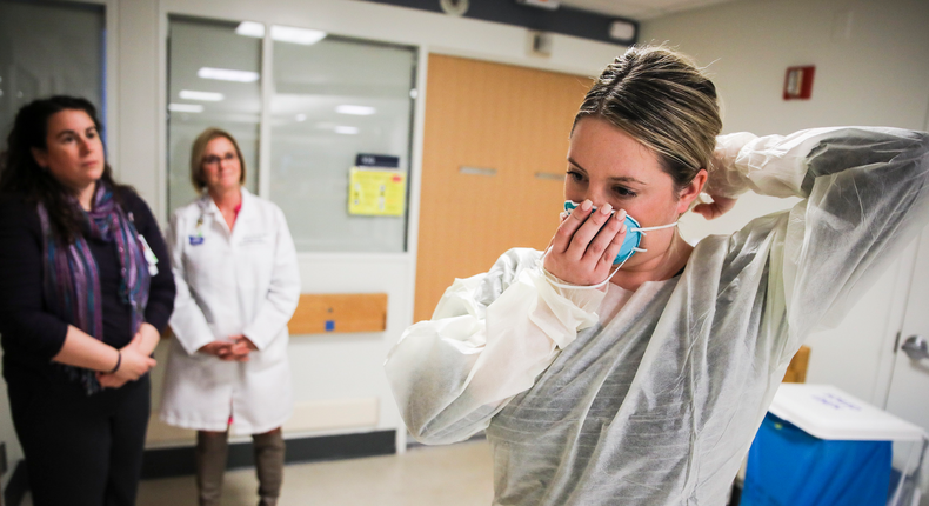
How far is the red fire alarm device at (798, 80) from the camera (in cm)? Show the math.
Edge pixels: (798, 66), (798, 99)
Actual span ≈ 15.4 cm
Apparent span = 99 - 66 = 33 px
Focal length ≈ 550 px
Distance from the camera = focal length × actual span / apparent span = 550 × 15.4 / 33 = 256.7 cm
